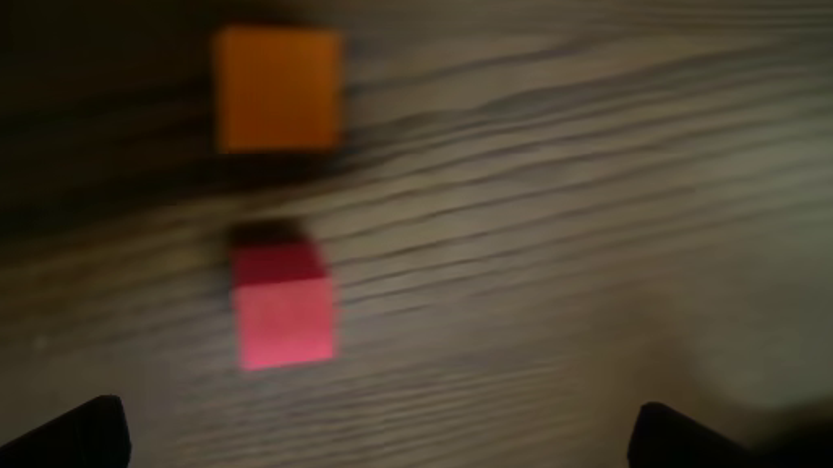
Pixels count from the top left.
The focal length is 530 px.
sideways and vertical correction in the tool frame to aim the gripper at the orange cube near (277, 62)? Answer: 2.4 cm to the left, 5.8 cm up
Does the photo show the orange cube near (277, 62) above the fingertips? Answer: yes
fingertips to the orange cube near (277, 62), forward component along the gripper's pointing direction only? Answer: 5.0 cm
